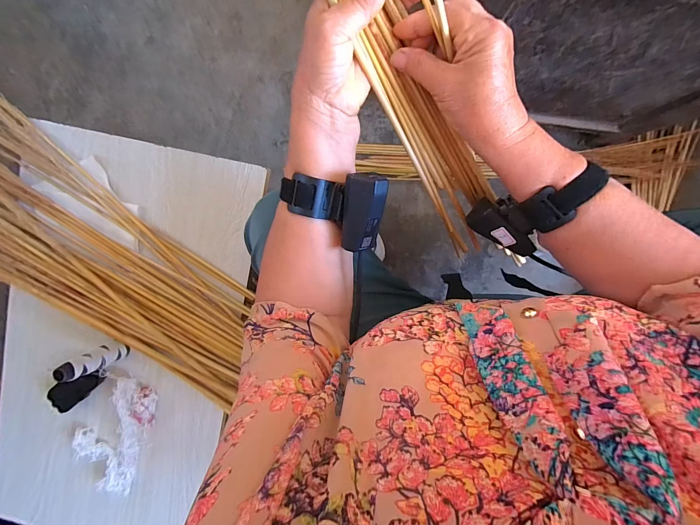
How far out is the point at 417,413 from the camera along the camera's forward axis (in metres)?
0.208

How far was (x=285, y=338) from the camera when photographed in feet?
0.928

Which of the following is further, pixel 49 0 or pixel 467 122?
pixel 49 0

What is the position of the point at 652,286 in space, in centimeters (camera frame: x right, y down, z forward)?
(24.2, 1.9, 25.1)

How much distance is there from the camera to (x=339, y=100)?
27.1 centimetres

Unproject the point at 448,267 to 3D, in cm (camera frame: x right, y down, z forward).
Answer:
(26.4, 1.5, 84.3)

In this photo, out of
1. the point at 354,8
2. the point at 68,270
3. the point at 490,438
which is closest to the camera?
the point at 490,438

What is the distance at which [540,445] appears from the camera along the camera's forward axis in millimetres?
169

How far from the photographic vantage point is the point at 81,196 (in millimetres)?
556

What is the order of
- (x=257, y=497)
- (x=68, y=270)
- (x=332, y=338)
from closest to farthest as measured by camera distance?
(x=257, y=497) < (x=332, y=338) < (x=68, y=270)

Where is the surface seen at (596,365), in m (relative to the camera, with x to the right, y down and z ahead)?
(0.151, 0.063, 0.192)

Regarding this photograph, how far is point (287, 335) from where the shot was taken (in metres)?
0.286

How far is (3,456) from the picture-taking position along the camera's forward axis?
2.037 ft

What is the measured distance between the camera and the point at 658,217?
0.813 ft

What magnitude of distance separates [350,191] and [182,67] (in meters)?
0.873

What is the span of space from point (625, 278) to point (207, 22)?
3.468ft

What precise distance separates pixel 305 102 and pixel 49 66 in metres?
1.137

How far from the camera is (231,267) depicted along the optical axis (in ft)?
1.830

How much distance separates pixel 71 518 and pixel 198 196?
0.694 metres

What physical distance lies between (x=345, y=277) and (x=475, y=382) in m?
0.156

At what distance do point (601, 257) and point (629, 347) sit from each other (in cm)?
9.2

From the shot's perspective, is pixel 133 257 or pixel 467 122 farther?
pixel 133 257
